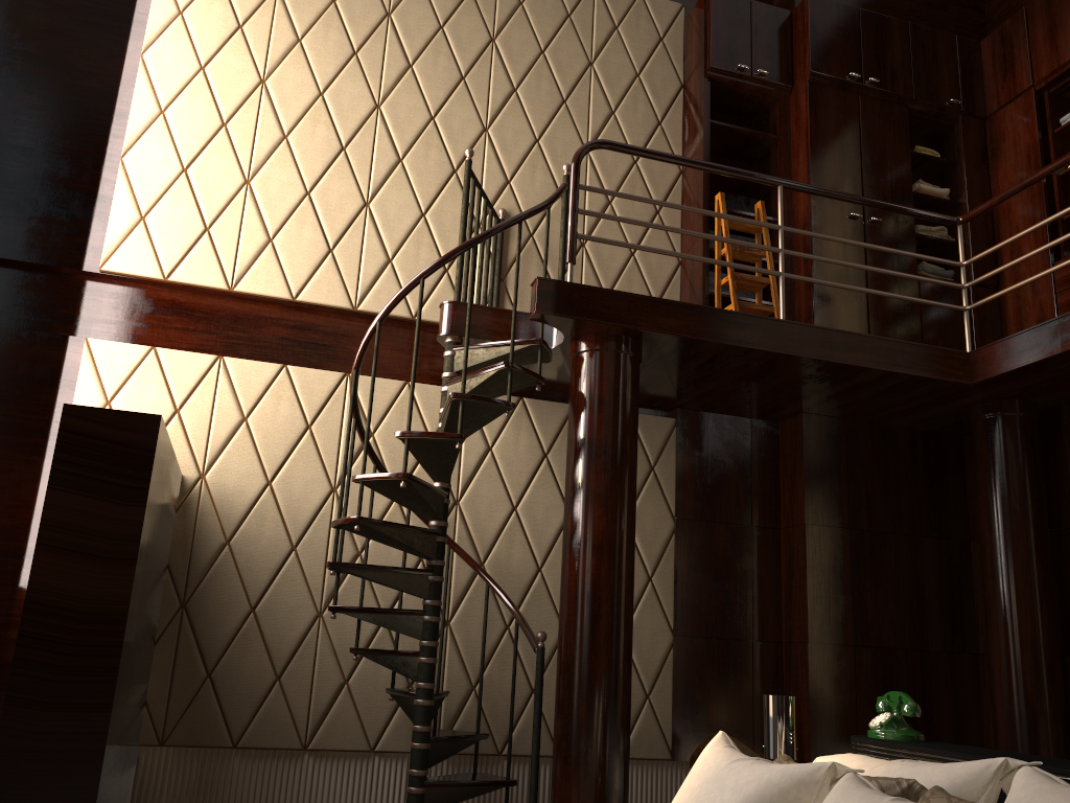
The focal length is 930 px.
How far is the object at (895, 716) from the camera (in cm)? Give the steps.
Edges: (867, 735), (923, 735)
Real size ≈ 16.1 cm
Apparent size = 923 − 867 = 56 px
Distance from the camera = focal length × real size / apparent size = 930 × 16.1 / 56 = 267.4 cm
